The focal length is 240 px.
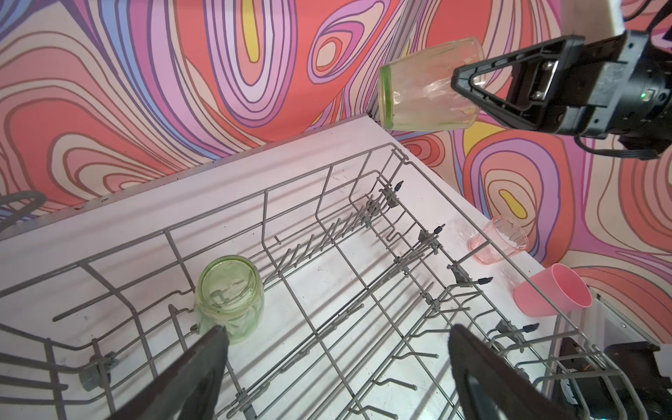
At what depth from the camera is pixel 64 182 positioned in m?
0.37

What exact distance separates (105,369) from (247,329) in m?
0.15

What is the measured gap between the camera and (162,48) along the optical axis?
13.93 inches

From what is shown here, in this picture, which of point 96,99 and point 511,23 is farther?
point 511,23

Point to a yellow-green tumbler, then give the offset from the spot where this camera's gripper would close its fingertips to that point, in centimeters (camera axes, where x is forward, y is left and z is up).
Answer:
(229,291), offset (16.0, 11.7, -3.5)

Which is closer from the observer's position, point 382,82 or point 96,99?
point 382,82

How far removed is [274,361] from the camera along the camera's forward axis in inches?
13.03

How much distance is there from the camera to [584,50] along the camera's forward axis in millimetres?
184

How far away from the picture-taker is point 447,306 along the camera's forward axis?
17.85 inches

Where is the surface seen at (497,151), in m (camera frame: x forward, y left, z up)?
(0.636, -0.433, 0.138)

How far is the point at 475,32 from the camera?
1.876 ft

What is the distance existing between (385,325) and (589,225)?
565 millimetres

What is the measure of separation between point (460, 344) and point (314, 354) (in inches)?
12.37

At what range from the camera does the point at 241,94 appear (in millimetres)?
486

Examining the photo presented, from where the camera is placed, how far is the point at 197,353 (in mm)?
76

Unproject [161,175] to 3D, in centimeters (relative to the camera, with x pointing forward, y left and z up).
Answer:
(47.3, 35.7, 5.7)

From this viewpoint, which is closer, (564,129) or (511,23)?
(564,129)

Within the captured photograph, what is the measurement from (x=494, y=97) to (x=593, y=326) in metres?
0.64
